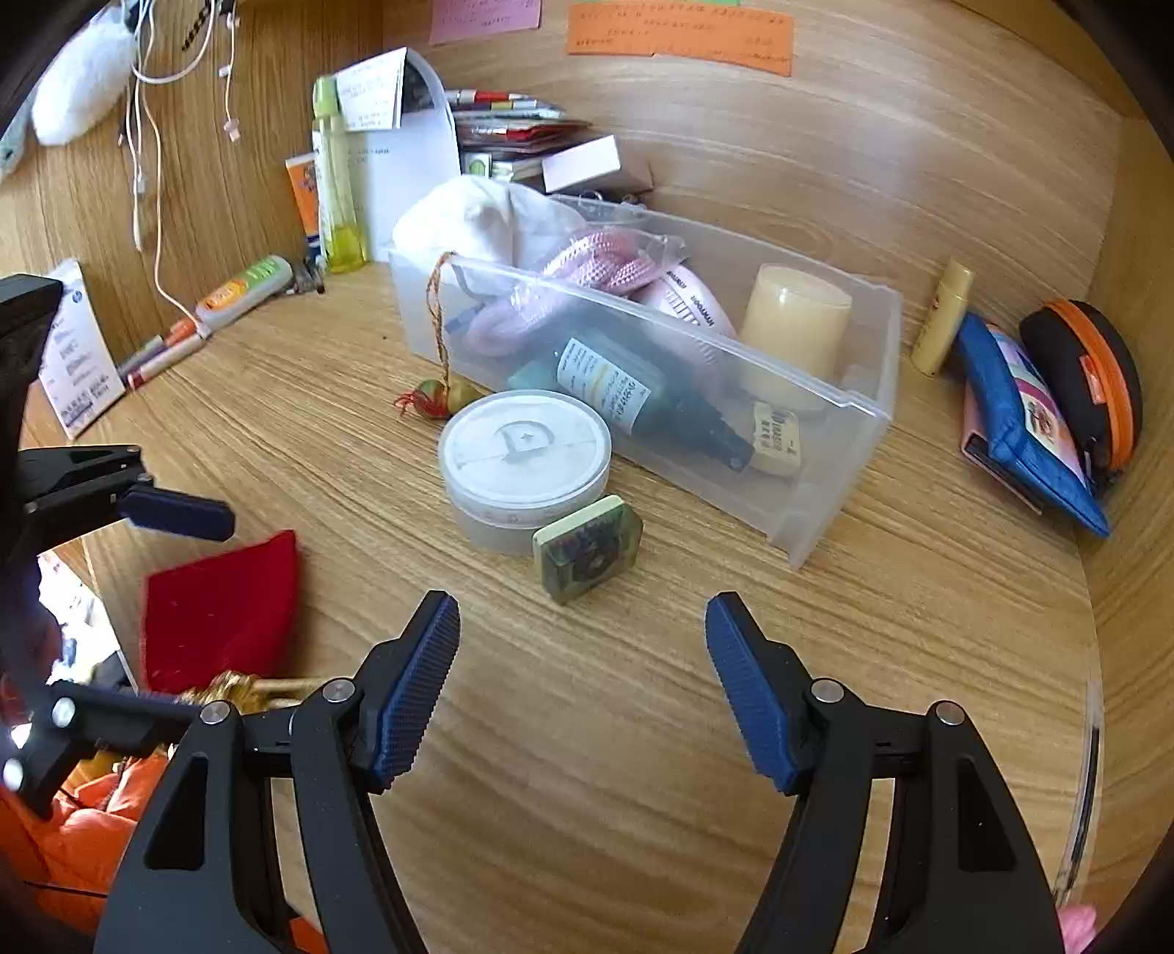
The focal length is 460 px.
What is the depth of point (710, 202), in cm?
33.7
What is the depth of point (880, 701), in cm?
12.4
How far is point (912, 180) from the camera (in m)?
0.228
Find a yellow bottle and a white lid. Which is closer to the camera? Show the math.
Yellow bottle: at (340, 223), depth ~ 34.5 cm
White lid: at (523, 459), depth ~ 16.1 cm
Comparison: 16.1 < 34.5
Closer to the camera: white lid
